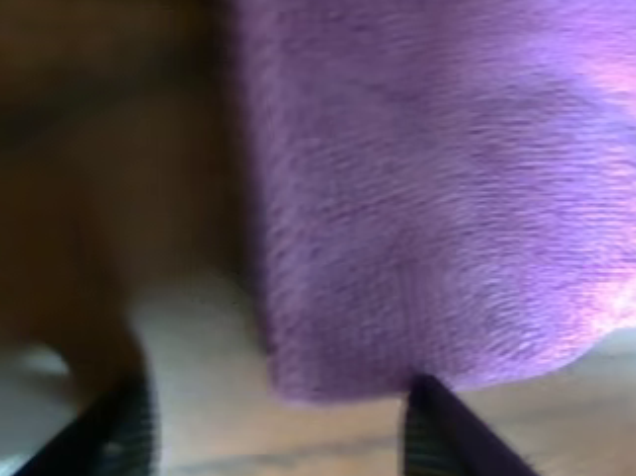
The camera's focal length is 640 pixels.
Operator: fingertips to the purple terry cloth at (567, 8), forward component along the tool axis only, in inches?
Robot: 1.1 inches
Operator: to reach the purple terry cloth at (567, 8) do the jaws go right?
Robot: yep
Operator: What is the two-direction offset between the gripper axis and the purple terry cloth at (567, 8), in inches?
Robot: right 1.8 inches, then up 2.1 inches
